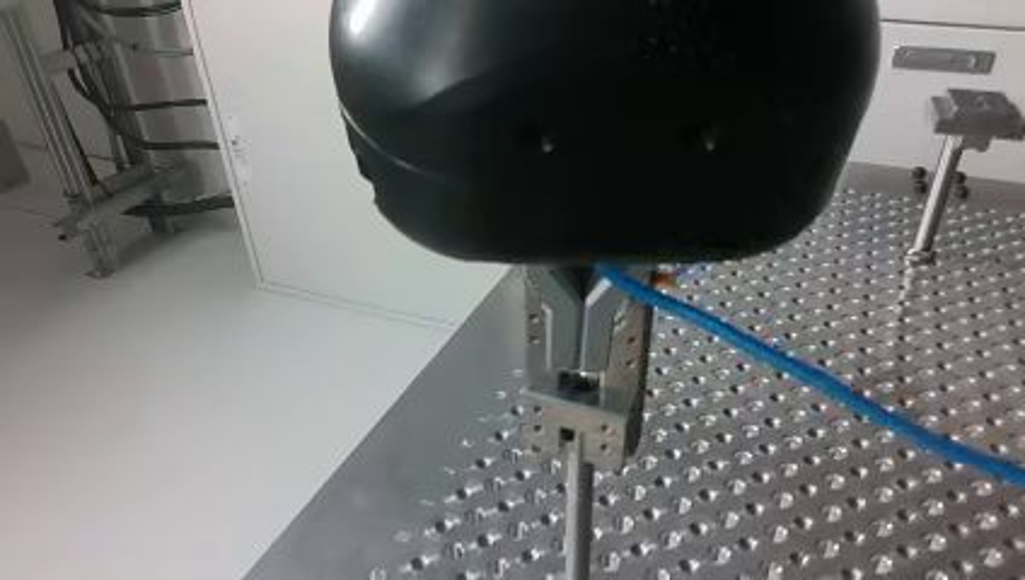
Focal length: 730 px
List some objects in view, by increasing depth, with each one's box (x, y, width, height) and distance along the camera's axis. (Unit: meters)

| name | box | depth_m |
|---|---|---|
| metal cylinder | [566, 435, 29, 145] | 0.214 |
| metal cylinder | [909, 135, 56, 126] | 0.469 |
| white cabinet | [851, 22, 174, 162] | 1.030 |
| white cabinet | [186, 0, 319, 326] | 1.591 |
| metal frame stand | [0, 5, 193, 273] | 1.747 |

